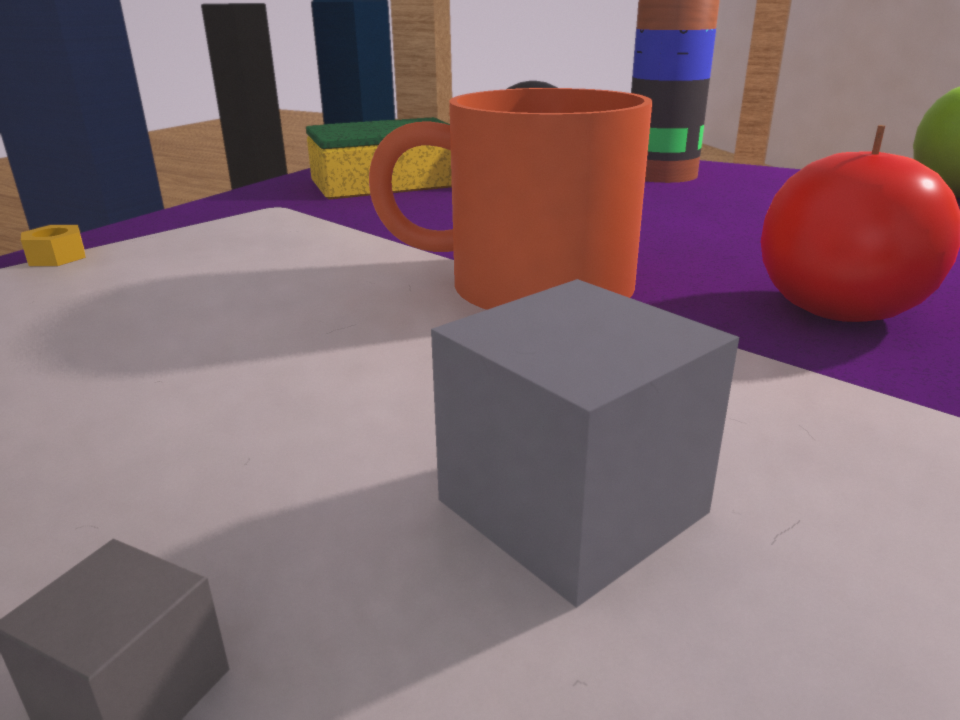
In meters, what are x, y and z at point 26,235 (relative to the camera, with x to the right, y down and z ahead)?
(-0.226, -0.062, 0.359)

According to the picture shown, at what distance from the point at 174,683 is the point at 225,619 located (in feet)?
0.083

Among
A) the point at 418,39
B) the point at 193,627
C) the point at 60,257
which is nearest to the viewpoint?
the point at 193,627

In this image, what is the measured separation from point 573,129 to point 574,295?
102 mm

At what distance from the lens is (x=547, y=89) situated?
1.079 feet

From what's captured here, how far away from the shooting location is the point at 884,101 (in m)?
3.053

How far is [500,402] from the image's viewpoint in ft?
0.506

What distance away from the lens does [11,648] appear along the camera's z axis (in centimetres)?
12.1

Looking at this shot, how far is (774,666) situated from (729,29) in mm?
4496

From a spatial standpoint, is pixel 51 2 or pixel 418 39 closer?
pixel 51 2

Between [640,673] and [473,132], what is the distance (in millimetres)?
203

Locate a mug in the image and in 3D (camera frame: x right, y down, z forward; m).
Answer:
[531,189], at (0.019, -0.064, 0.272)

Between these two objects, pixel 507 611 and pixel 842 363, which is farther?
pixel 842 363

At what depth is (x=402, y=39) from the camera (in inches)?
80.94

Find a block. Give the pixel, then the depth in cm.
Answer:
(579,429), 13.7 cm

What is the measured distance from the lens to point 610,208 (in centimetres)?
28.0

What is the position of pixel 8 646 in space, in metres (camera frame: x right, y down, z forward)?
(-0.079, 0.048, 0.121)

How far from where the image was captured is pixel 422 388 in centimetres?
24.3

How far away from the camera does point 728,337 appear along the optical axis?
161 millimetres
